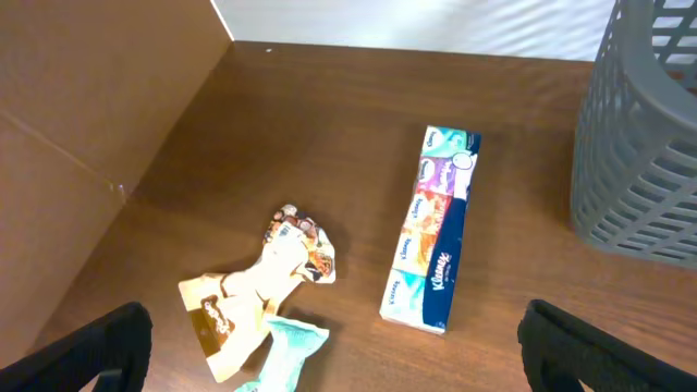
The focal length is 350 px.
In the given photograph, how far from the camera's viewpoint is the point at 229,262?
0.528 metres

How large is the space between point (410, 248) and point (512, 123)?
0.277 m

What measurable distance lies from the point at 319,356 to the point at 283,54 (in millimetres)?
589

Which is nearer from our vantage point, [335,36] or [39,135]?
[39,135]

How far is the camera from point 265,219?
55.2cm

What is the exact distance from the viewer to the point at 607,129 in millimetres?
300

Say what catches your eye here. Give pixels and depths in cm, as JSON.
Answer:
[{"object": "teal packet", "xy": [290, 354], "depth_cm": 42.2}, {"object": "Kleenex tissue pack", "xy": [437, 228], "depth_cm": 42.7}]

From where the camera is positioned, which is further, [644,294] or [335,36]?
[335,36]

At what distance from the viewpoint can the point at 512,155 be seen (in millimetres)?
516

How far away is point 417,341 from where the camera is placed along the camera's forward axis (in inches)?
16.67

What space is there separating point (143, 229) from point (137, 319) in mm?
594

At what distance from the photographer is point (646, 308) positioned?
390mm

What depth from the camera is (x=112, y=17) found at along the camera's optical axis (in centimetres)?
55.0

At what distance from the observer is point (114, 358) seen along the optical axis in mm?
71

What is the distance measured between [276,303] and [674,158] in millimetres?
432

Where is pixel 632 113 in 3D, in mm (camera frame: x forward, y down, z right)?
(245, -58, 198)

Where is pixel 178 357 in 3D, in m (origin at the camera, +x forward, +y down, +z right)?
(0.474, 0.217, -0.232)

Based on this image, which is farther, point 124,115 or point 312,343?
point 124,115
